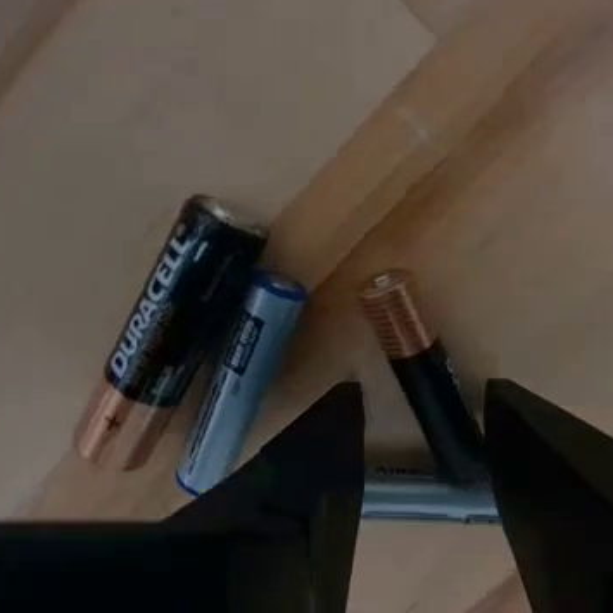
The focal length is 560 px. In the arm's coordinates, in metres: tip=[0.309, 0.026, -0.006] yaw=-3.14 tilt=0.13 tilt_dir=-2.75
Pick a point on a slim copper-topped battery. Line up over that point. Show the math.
Slim copper-topped battery: pixel (415, 375)
Spot straight below the gripper: (419, 405)
Offset right in the picture ~ -0.003 m
Offset up in the picture ~ 0.011 m
Picture right, in the arm's axes = (cos(yaw), sin(yaw)) = (cos(-3.14), sin(-3.14)) = (-1.000, -0.002)
Picture up, in the arm's axes = (-sin(yaw), cos(yaw)) = (0.002, -1.000)
Move = offset right * picture right + offset up * picture up = -0.003 * (-1.000, -0.002) + 0.011 * (0.002, -1.000) = (0.003, -0.011) m
Goal = tip + move = (0.309, 0.026) + (0.003, -0.011) = (0.312, 0.015) m
Distance to move = sqrt(0.003**2 + (-0.011)**2) = 0.011 m
Lined up before the move (within 0.02 m)? 0.011 < 0.02, so yes
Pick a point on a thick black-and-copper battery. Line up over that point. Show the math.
Thick black-and-copper battery: pixel (157, 328)
Spot straight below the gripper: (419, 405)
Offset right in the picture ~ -0.044 m
Offset up in the picture ~ 0.022 m
Picture right, in the arm's axes = (cos(yaw), sin(yaw)) = (cos(-3.14), sin(-3.14)) = (-1.000, -0.002)
Picture up, in the arm's axes = (-sin(yaw), cos(yaw)) = (0.002, -1.000)
Move = offset right * picture right + offset up * picture up = -0.044 * (-1.000, -0.002) + 0.022 * (0.002, -1.000) = (0.044, -0.022) m
Goal = tip + move = (0.309, 0.026) + (0.044, -0.022) = (0.353, 0.004) m
Distance to move = sqrt(0.044**2 + (-0.022)**2) = 0.049 m
Lined up before the move (within 0.02 m)? 0.049 >= 0.02, so no
